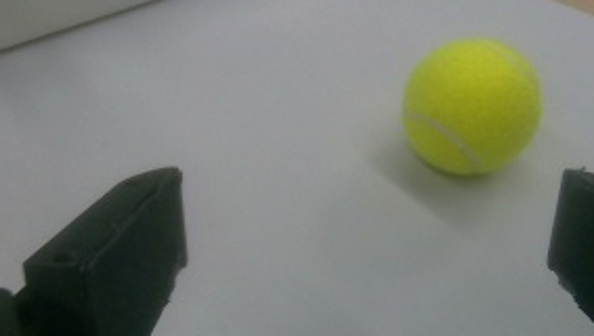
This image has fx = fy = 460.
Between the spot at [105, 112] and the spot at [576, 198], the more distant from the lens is the spot at [105, 112].
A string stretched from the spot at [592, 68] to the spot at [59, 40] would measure 38.3 centimeters.
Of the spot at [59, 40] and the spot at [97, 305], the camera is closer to the spot at [97, 305].
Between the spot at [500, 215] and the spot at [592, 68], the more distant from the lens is the spot at [592, 68].
